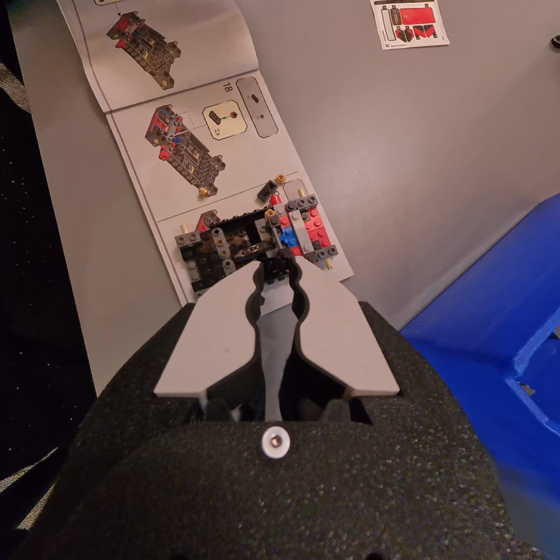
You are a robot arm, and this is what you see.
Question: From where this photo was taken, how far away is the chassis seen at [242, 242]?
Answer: Depth: 17.5 centimeters.

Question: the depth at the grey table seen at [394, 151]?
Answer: Estimated at 20.1 centimeters.

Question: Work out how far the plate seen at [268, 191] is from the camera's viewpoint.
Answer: Roughly 17.9 centimeters.

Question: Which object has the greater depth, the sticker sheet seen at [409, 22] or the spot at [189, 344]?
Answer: the sticker sheet seen at [409, 22]

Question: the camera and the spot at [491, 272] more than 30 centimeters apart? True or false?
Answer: false

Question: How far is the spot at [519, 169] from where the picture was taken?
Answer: Roughly 20.9 centimeters.

